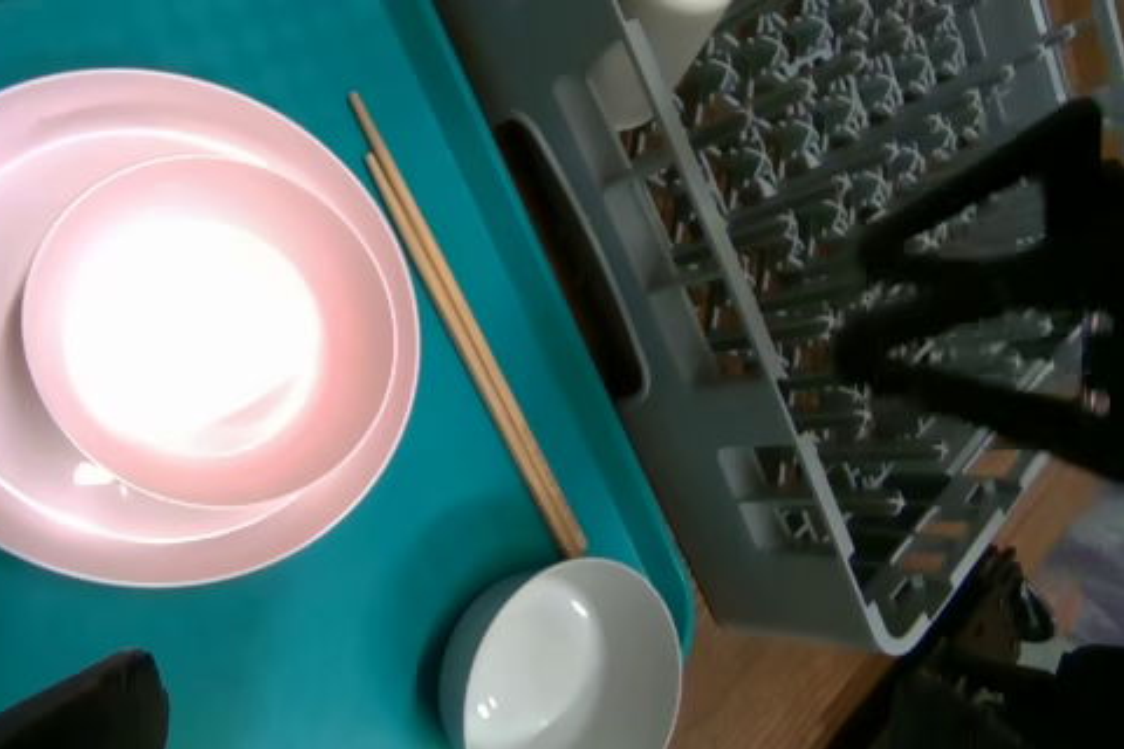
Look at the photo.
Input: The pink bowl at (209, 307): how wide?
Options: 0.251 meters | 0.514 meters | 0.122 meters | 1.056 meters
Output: 0.122 meters
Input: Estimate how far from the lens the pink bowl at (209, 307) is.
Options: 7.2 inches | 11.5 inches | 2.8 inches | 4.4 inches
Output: 11.5 inches
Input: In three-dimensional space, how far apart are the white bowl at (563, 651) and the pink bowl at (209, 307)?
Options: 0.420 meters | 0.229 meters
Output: 0.229 meters
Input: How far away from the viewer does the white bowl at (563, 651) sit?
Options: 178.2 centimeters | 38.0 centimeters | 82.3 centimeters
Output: 38.0 centimeters
